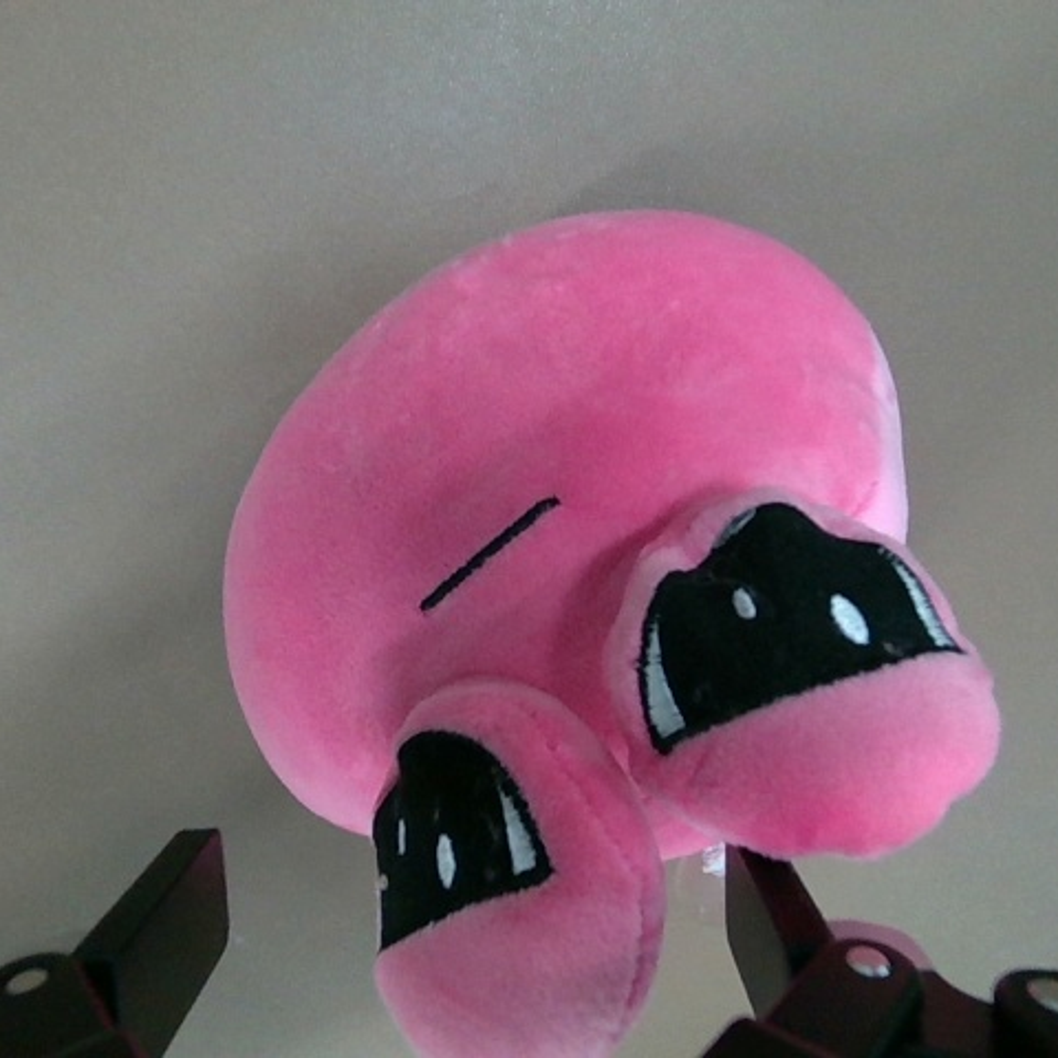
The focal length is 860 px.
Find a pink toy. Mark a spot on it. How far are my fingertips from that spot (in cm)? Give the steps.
Where the fingertips would meet: at (475, 843), depth ≈ 16.4 cm
Pink toy: at (583, 611), depth ≈ 15.2 cm
Forward = object depth - fingertip depth = 15.2 - 16.4 = -1.2 cm
Right of the fingertips ≈ 2.0 cm
Down from the fingertips ≈ -4.6 cm
Distance = sqrt(forward^2 + right^2 + down^2) = sqrt((-1.2)^2 + 2.0^2 + (-4.6)^2) = 5.2 cm
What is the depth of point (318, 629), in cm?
17.8
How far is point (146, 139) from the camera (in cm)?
24.4
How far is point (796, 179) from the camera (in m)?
0.260
